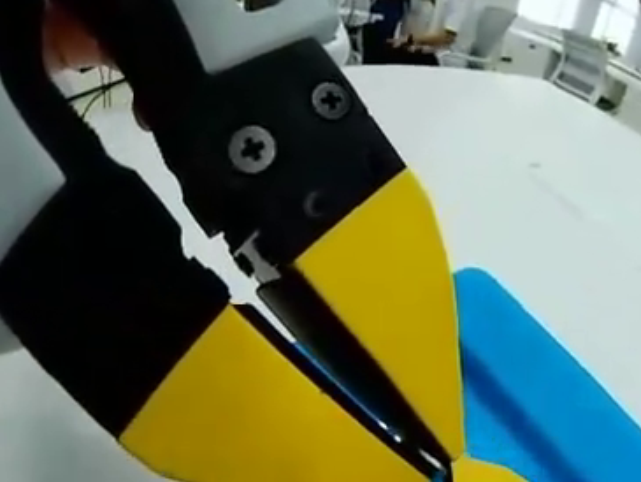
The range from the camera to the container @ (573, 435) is 14 centimetres.
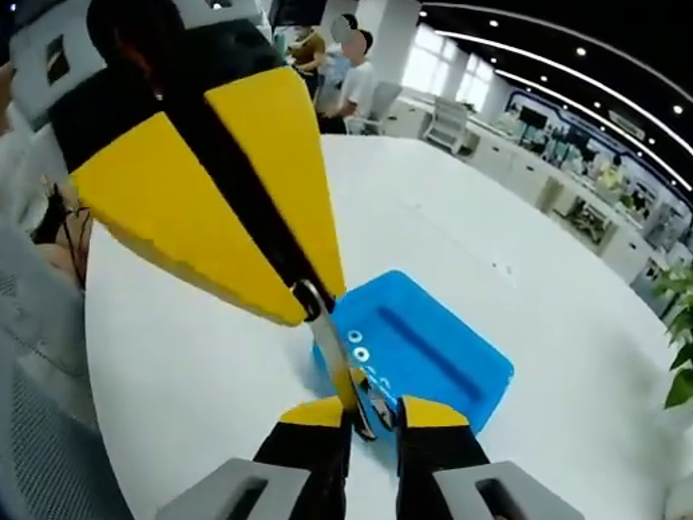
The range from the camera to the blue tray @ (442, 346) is 28 centimetres.
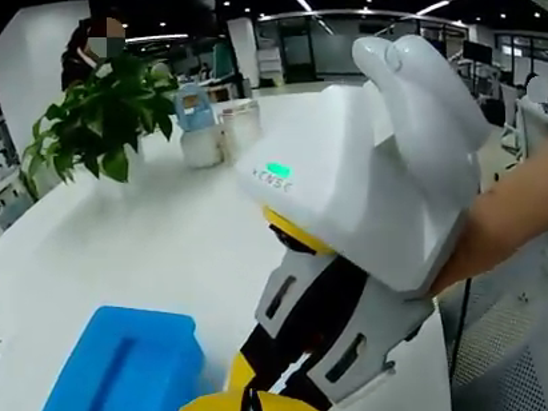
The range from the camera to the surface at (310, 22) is 457 centimetres.
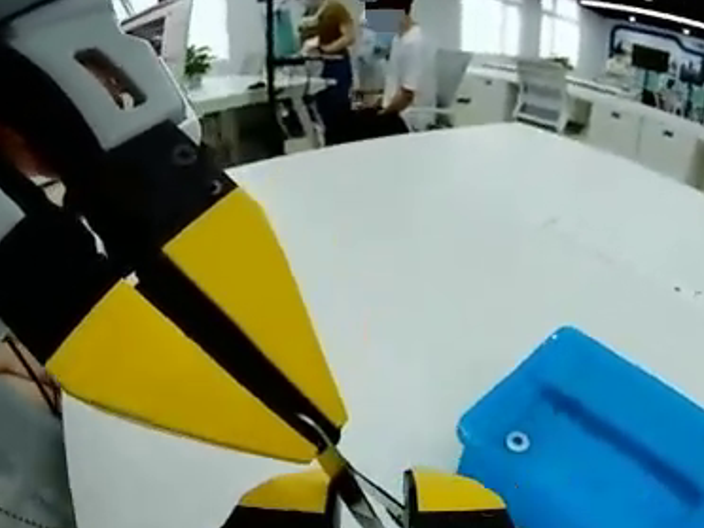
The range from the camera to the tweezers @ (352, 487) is 9 centimetres.
